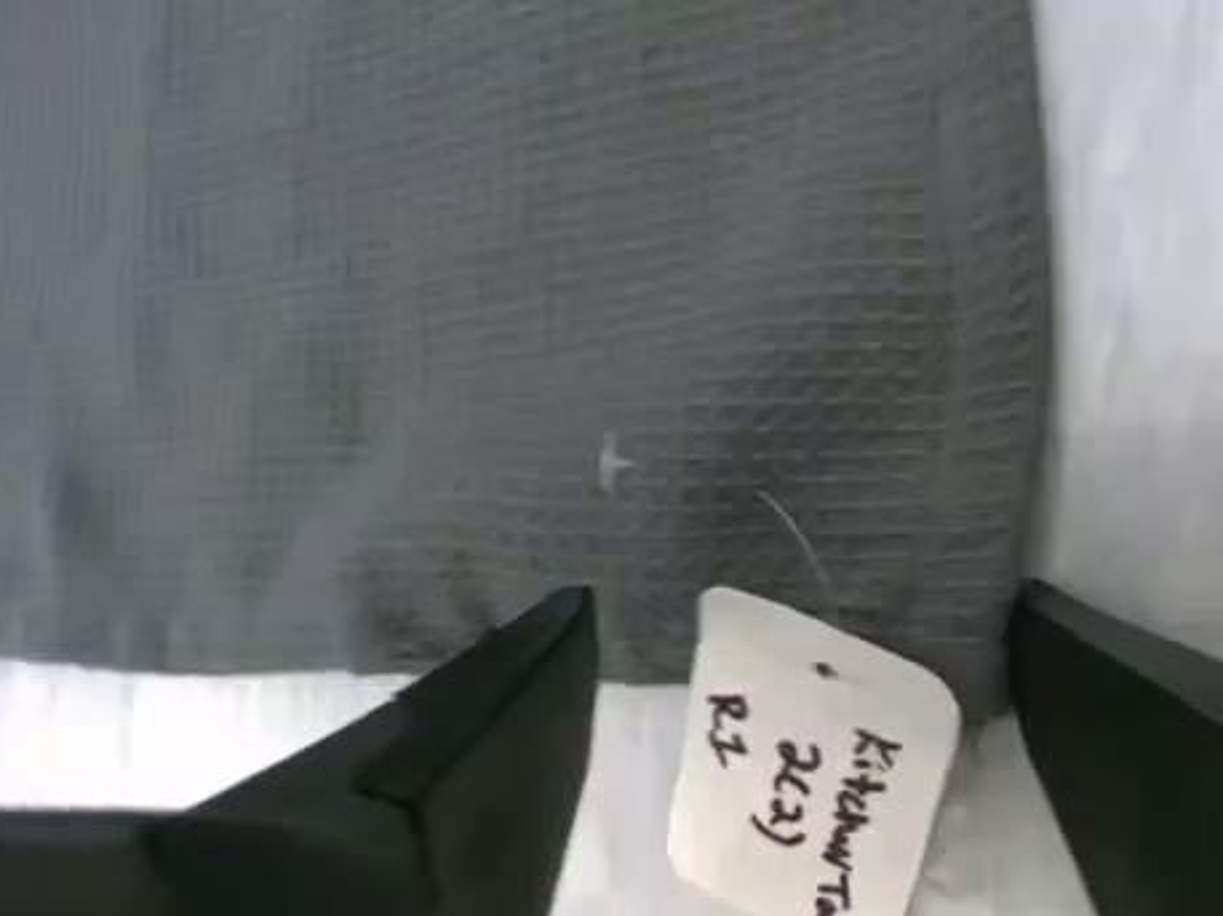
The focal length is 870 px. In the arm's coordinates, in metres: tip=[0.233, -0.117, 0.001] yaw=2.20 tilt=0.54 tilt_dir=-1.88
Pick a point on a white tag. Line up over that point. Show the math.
White tag: pixel (810, 770)
Spot straight below the gripper: (810, 635)
Error right in the image: about 0.000 m
Error up in the image: about -0.019 m
Image right, in the arm's axes = (cos(yaw), sin(yaw)) = (cos(2.20), sin(2.20)) = (-0.589, 0.808)
Image up, in the arm's axes = (-sin(yaw), cos(yaw)) = (-0.808, -0.589)
Move = error right * image right + error up * image up = 0.000 * (-0.589, 0.808) + (-0.019) * (-0.808, -0.589) = (0.015, 0.011) m
Goal = tip + move = (0.233, -0.117) + (0.015, 0.011) = (0.248, -0.106) m
Length of the move = sqrt(0.015^2 + 0.011^2) = 0.019 m
Lined up before the move (within 0.02 m)? 0.019 < 0.02, so yes
